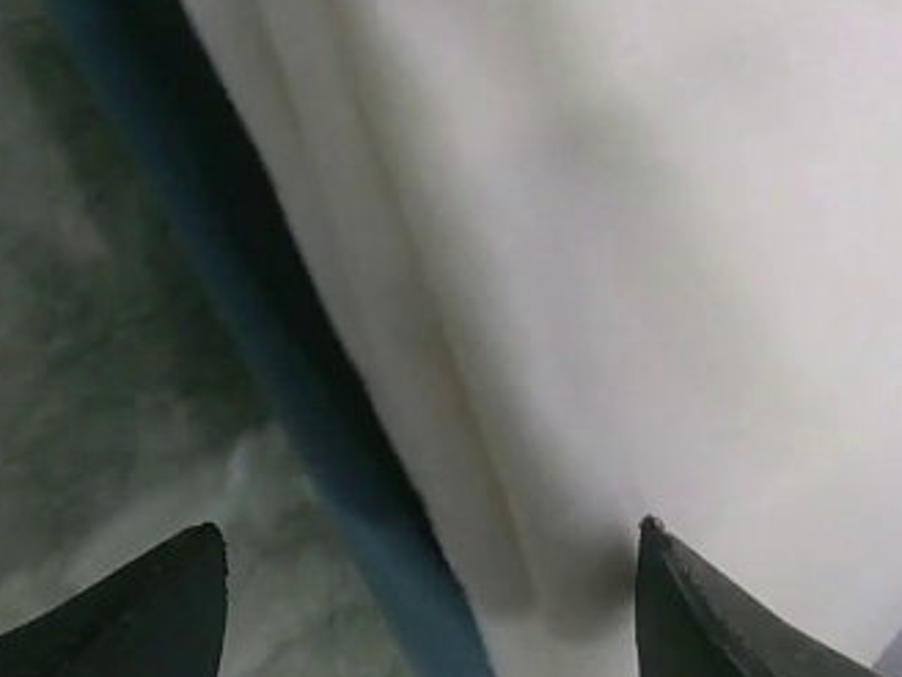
Could you tell me how far to the left or right the cream-white cloth seen at 763,147 is from the fingers?
[A] left: 4.8 centimetres [B] right: 4.8 centimetres
=> B
Distance the end effector must still advance to draw level with the cream-white cloth seen at 763,147?
[A] 5.1 centimetres [B] 8.1 centimetres [C] 3.2 centimetres
=> A
